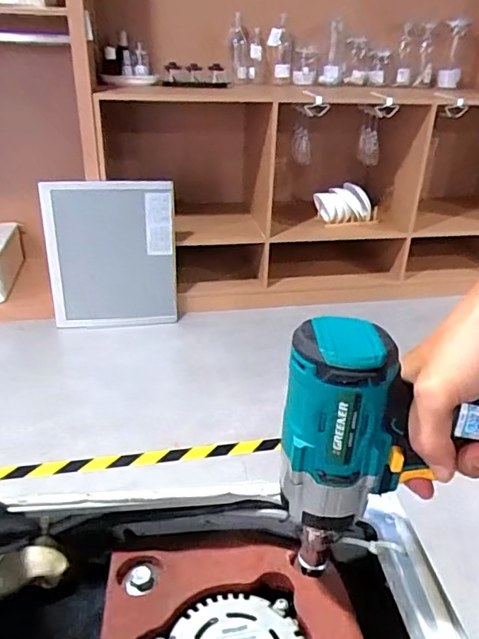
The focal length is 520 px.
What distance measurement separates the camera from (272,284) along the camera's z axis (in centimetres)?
222.1

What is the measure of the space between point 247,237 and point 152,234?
47.2cm

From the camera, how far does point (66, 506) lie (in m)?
0.345

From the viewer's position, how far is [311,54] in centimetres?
229.7

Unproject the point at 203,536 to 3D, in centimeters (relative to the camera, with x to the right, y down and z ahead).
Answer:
(-2.7, 16.0, 38.9)

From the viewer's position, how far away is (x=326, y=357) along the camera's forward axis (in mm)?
266

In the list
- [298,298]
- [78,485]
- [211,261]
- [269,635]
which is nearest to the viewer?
[269,635]

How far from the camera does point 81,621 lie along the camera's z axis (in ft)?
1.079

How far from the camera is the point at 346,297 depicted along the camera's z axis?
2.332 m

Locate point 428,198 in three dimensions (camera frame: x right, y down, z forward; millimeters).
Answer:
(942, -601, 2597)

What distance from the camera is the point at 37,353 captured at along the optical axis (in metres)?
1.634

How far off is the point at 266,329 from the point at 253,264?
27.5cm

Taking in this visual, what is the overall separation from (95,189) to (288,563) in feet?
4.779

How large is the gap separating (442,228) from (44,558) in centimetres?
228.5

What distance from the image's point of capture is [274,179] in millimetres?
2505

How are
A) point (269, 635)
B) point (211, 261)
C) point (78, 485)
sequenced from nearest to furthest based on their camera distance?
point (269, 635), point (78, 485), point (211, 261)

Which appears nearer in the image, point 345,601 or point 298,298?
point 345,601

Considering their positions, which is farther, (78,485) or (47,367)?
(47,367)

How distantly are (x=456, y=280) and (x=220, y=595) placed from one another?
247.6 cm

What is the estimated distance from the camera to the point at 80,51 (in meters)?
1.448

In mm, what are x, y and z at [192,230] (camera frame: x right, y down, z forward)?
(-182, -350, 2038)

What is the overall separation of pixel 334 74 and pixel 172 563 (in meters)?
2.466

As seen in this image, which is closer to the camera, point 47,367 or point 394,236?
point 47,367
